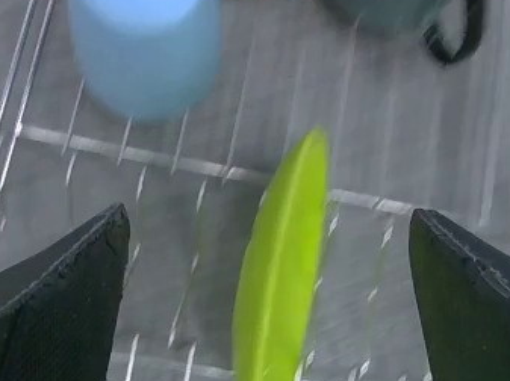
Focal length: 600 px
Which vertical edge of the frame is the closest one to the light blue mug near (144, 6), left or right?
Answer:
Left.
Panning which way, left or right, would bring the light blue mug near (144, 6) through the centre of the view before it exits?
Answer:
Left.
